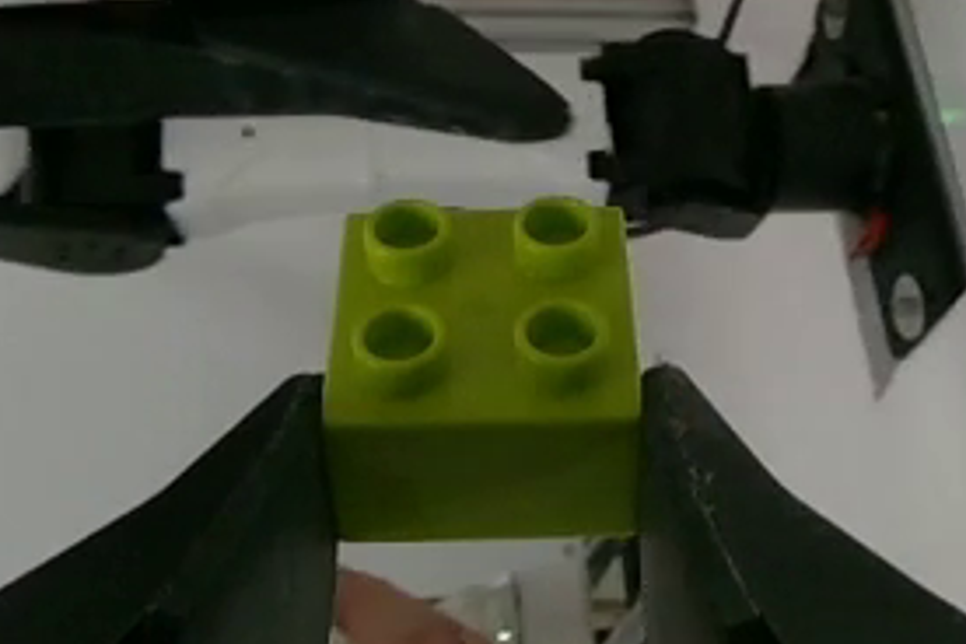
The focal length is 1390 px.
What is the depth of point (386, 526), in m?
0.14
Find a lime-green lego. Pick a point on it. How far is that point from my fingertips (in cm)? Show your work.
Where the fingertips would meet: at (493, 396), depth ≈ 14.9 cm
Lime-green lego: at (484, 397), depth ≈ 14.1 cm
Ahead = object depth - fingertip depth = 14.1 - 14.9 = -0.8 cm
Right of the fingertips ≈ -0.1 cm
Down from the fingertips ≈ -0.1 cm
Straight-line distance = √(ahead² + right² + down²) = √((-0.8)² + (-0.1)² + (-0.1)²) = 0.8 cm
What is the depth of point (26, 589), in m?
0.09
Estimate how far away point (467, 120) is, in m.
0.26
